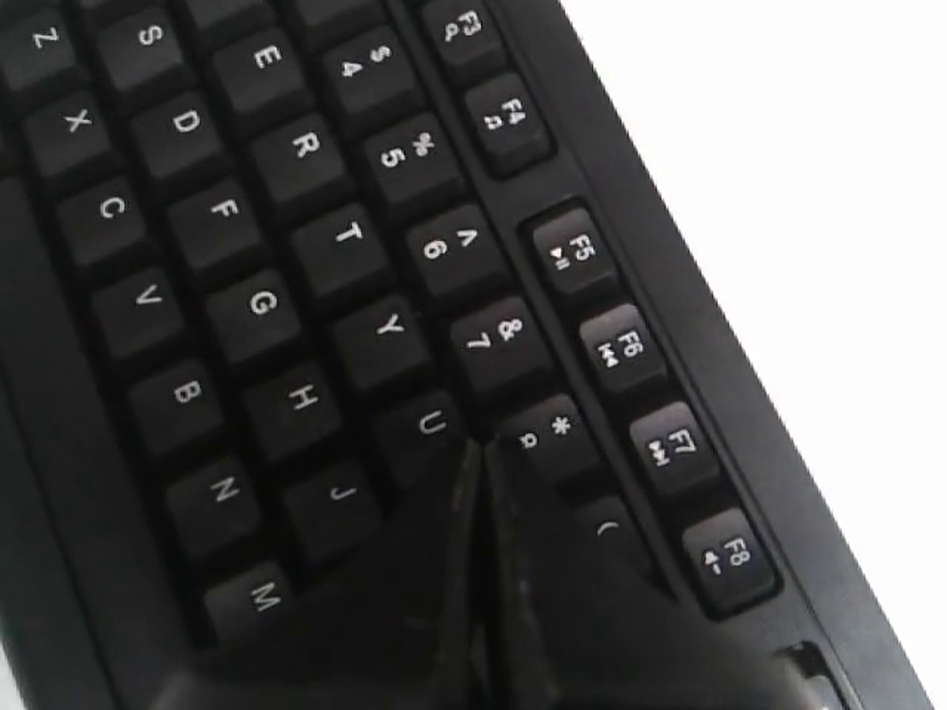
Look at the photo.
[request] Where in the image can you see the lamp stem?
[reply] Not found
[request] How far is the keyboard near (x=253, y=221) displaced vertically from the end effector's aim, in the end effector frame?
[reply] 0.045 m up
